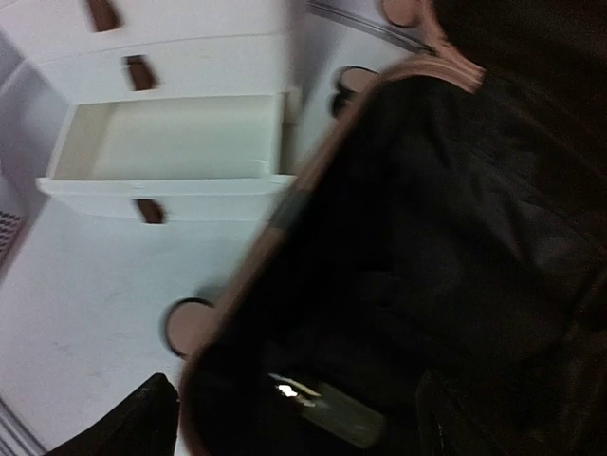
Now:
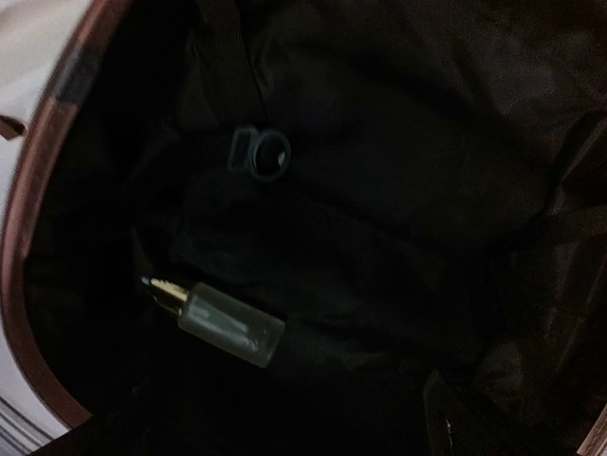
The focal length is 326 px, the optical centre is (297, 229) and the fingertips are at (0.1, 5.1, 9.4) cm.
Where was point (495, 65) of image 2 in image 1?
[535, 228]
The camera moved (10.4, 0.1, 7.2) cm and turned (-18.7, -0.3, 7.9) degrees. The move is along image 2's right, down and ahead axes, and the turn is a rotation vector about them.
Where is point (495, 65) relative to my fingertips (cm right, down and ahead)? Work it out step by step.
Same point in image 1: (535, 228)
Lens distortion: too large to triangulate
Depth ≈ 18.8 cm
Right of the camera ≈ 14.6 cm
Down from the camera ≈ -12.1 cm
Offset = (right, down, depth) - fingertips = (14.6, -12.1, 18.8) - (0.1, 5.1, 9.4) = (14.5, -17.2, 9.4) cm
Between the fingers? no
